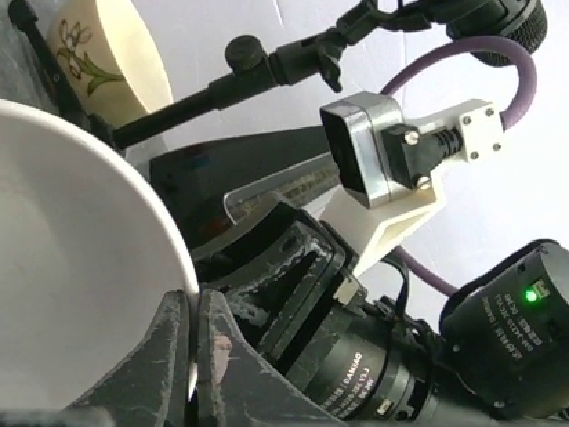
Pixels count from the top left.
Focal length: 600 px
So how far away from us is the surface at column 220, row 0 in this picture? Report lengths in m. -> 0.633 m
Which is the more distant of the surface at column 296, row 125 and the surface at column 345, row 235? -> The surface at column 296, row 125
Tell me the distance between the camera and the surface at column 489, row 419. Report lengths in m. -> 0.268 m
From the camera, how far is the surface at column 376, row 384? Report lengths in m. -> 0.257 m
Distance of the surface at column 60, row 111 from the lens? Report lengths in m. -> 0.414 m
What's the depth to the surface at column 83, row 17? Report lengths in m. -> 0.382 m
